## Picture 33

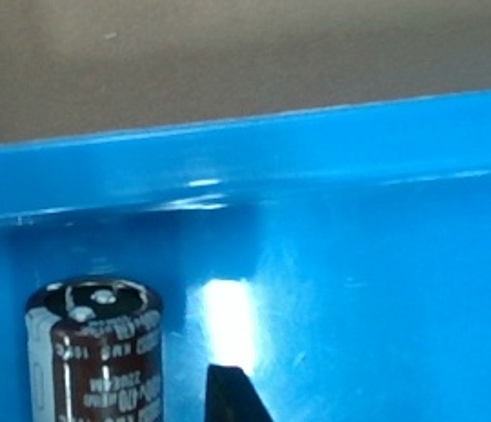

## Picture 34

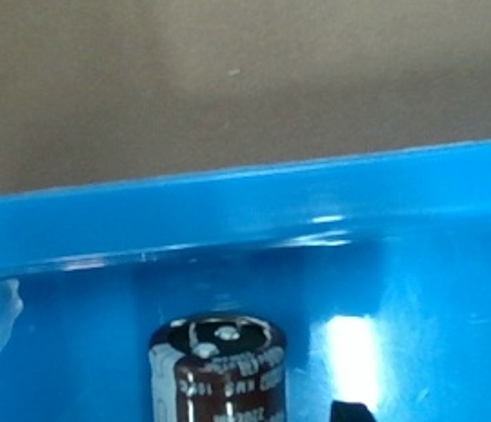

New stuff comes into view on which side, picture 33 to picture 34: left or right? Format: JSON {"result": "left"}
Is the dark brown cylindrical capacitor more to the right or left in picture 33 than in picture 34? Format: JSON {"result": "left"}
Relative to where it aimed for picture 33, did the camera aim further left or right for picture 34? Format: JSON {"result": "left"}
